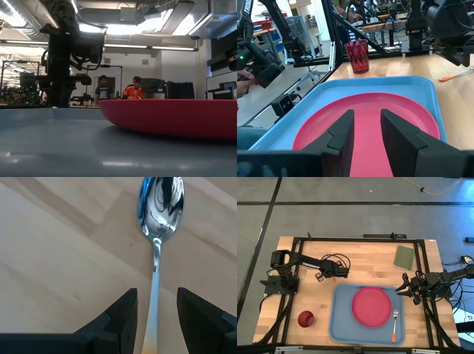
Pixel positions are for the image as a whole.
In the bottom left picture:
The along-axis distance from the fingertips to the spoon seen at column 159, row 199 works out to 4.3 cm.
